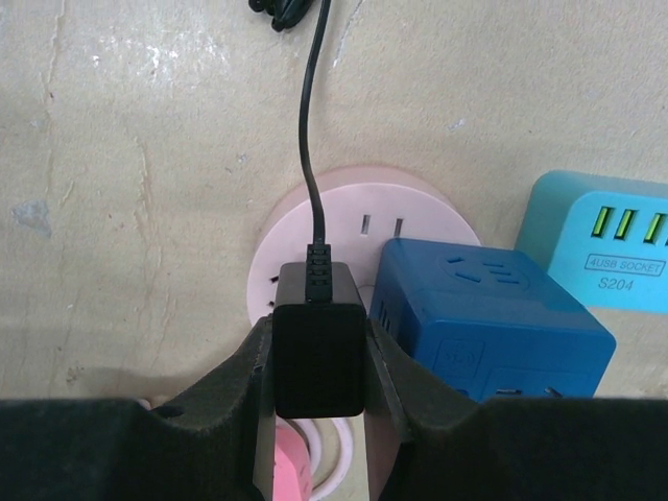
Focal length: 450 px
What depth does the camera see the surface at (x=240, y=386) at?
90 mm
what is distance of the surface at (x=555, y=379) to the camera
134 mm
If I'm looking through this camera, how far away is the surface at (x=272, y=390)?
101 mm
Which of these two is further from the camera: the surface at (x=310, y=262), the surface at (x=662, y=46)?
the surface at (x=662, y=46)
